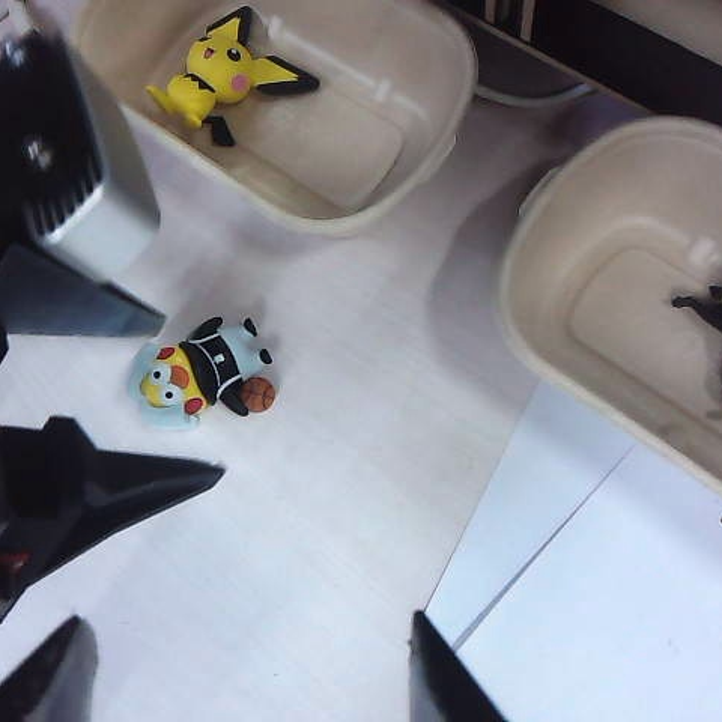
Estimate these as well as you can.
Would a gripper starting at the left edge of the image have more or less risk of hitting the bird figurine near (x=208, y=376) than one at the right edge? more
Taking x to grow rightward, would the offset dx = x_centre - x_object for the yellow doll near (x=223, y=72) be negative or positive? positive
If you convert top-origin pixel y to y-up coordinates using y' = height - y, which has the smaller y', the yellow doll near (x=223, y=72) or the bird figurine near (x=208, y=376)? the bird figurine
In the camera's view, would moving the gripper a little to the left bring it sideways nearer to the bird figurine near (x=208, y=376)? yes
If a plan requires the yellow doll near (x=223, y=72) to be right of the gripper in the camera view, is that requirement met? no
